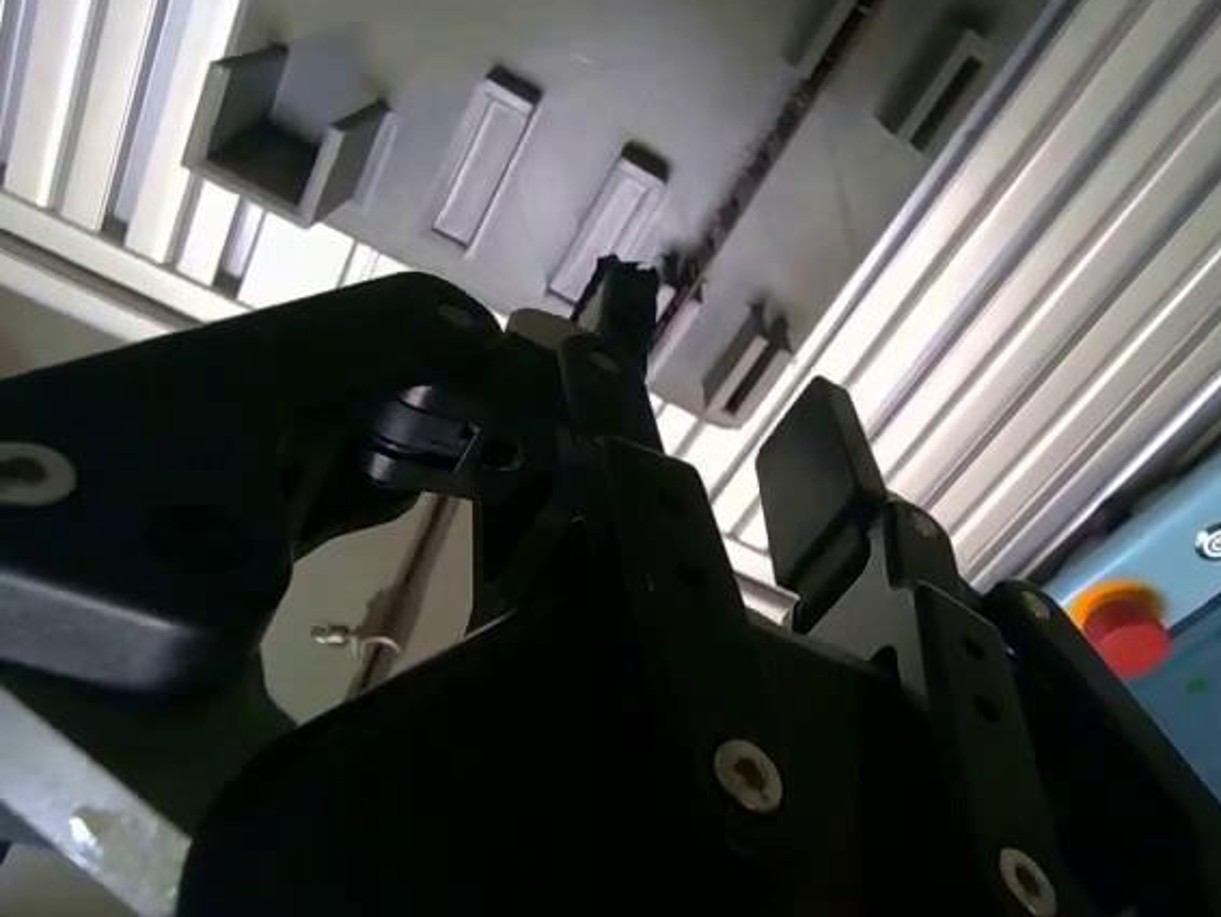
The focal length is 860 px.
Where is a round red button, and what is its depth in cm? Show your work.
Location: (1125, 628)
Edges: (1104, 601), (1156, 667)
Span in pixels = sqrt((1156 - 1104)^2 + (667 - 601)^2) = 84 px
Actual span: about 3.1 cm
Distance from the camera = focal length * actual span / span in pixels = 860 * 3.1 / 84 = 31.7 cm
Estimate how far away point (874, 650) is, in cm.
9.9
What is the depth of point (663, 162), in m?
0.277
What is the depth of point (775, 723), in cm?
6.9
